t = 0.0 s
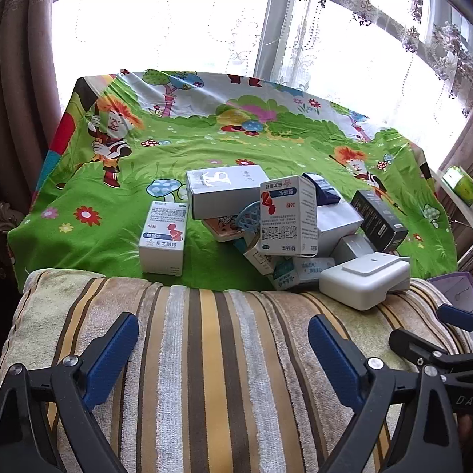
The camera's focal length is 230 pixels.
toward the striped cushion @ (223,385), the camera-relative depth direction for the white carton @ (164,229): closer
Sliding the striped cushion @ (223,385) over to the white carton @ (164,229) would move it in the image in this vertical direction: up.
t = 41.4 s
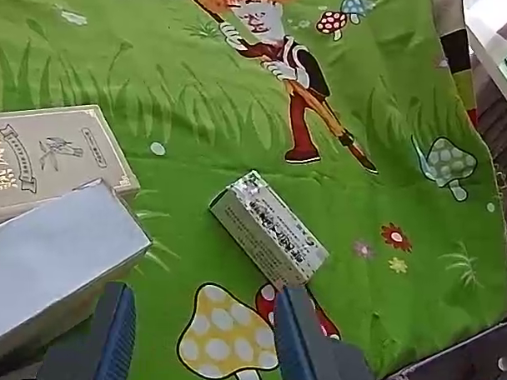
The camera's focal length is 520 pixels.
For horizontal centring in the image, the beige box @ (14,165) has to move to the right.
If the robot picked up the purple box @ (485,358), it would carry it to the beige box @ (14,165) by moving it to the left in the frame.
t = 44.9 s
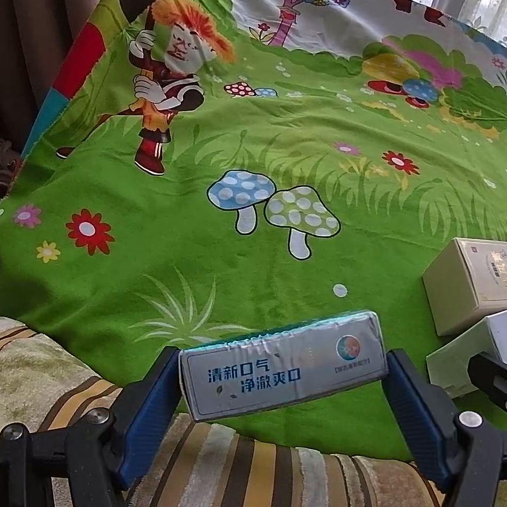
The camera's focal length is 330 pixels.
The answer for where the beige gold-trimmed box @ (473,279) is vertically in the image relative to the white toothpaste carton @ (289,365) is up.
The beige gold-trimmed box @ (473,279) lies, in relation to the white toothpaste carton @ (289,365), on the right side of it in the image.
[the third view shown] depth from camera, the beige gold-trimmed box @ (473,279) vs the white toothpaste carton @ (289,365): farther
